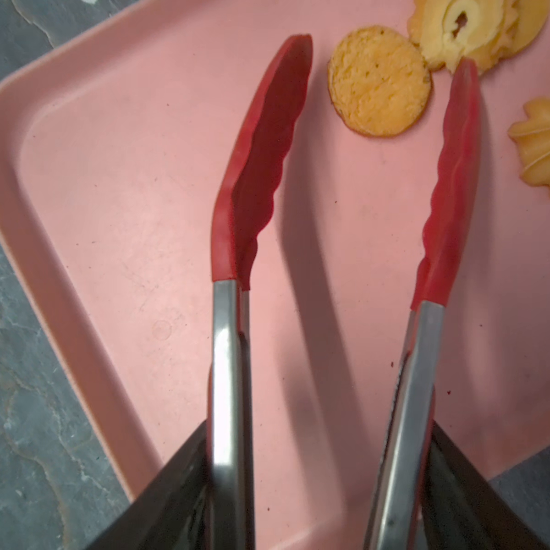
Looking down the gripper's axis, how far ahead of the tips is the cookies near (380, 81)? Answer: Approximately 8.1 centimetres.
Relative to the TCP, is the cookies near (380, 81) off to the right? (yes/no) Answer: Yes.
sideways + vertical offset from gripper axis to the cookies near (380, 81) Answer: Right 2.4 centimetres, up 9.5 centimetres.
